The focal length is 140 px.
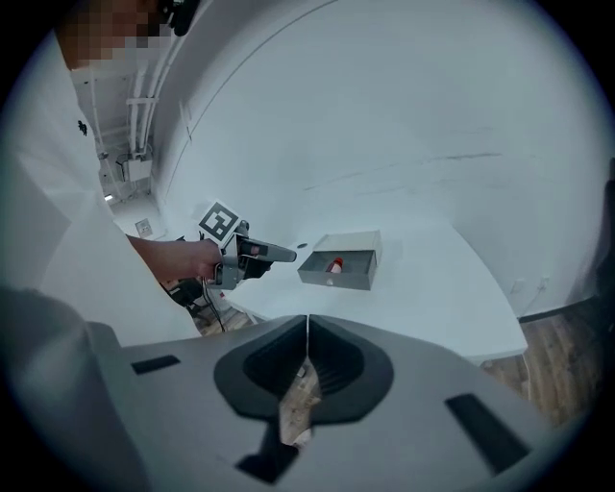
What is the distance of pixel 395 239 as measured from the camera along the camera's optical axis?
0.550 m

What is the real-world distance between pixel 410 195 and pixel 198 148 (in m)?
1.675

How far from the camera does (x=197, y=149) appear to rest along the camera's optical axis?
1.023 meters

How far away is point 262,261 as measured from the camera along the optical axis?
29.0 cm

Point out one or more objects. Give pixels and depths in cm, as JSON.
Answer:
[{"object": "box", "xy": [357, 278], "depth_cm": 34.8}]

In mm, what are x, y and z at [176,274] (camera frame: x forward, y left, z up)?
(197, 225, -52)

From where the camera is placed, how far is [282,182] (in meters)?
0.792

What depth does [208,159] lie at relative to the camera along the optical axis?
1013 millimetres

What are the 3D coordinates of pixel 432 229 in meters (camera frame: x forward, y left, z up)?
(0.521, -0.554, 0.067)

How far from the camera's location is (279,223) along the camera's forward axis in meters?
0.937

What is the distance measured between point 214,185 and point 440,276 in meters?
1.537

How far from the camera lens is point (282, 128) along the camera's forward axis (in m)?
0.648

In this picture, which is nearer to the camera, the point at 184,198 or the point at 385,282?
the point at 385,282

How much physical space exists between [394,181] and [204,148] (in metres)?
1.462

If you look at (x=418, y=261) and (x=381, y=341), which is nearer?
(x=381, y=341)

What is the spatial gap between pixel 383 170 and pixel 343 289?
1.723 ft

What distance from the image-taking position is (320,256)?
51.0cm

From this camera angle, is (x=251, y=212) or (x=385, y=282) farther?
(x=251, y=212)
